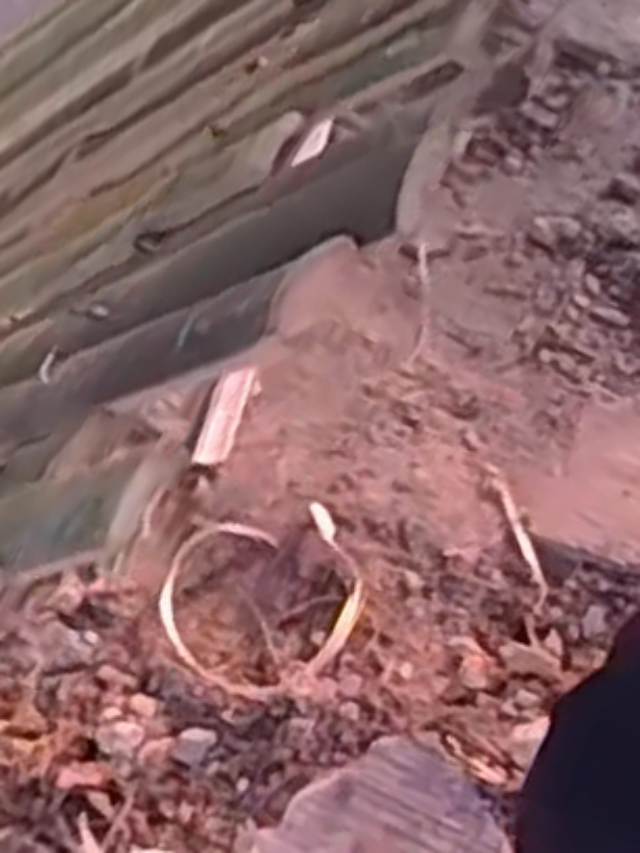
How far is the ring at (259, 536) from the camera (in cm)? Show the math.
Edge pixels: (156, 601), (366, 601)
Actual size: about 14.9 cm
Size in pixels = 366 - 156 = 210 px
Focal length: about 1430 px
Depth = focal length * actual size / size in pixels = 1430 * 14.9 / 210 = 101.5 cm
